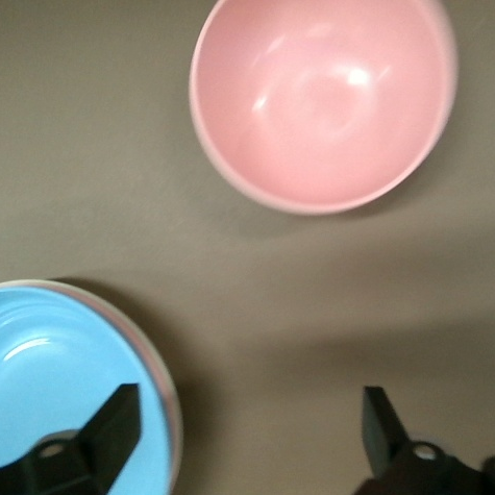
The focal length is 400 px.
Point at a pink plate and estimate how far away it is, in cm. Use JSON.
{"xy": [322, 98], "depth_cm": 25.6}
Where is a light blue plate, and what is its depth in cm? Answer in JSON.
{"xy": [34, 362], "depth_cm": 29.0}
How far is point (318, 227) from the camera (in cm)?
27.2
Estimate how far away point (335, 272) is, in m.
0.273
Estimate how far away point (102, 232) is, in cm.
28.8
